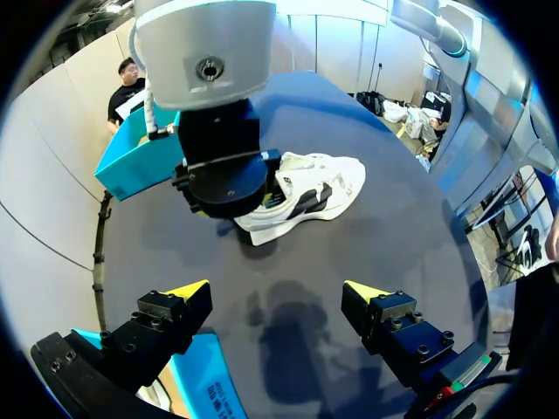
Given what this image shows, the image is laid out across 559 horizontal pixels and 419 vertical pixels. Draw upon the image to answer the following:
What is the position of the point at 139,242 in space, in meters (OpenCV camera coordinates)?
(-0.343, 0.070, 0.361)

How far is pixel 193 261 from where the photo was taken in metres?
0.333

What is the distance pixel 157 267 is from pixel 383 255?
0.469m

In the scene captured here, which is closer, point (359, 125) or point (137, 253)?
point (137, 253)

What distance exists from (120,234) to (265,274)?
1.405ft

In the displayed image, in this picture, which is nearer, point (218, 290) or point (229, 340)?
point (229, 340)

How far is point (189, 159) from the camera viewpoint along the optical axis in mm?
143

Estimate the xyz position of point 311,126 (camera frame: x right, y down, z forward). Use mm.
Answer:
(104, -273, 523)

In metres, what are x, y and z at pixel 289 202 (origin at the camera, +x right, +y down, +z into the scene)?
(0.018, -0.017, 0.287)

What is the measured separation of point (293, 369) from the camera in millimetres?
224

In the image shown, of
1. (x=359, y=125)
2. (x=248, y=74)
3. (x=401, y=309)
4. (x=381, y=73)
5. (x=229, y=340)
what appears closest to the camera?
(x=401, y=309)

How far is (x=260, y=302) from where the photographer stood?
0.950ft

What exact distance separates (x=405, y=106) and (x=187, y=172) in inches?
121.51

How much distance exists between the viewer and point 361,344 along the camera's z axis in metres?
0.235

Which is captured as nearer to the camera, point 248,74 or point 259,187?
point 248,74

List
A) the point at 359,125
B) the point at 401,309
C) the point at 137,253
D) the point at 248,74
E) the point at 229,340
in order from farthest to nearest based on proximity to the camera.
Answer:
the point at 359,125 → the point at 137,253 → the point at 229,340 → the point at 248,74 → the point at 401,309

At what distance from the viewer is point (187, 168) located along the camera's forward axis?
157 millimetres

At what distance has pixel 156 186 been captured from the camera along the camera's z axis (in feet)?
1.466

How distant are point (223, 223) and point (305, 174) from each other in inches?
7.62

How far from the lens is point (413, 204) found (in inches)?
14.21

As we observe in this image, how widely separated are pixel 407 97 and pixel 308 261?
123.95 inches

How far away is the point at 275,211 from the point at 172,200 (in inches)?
11.60

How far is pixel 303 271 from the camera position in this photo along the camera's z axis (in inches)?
12.29
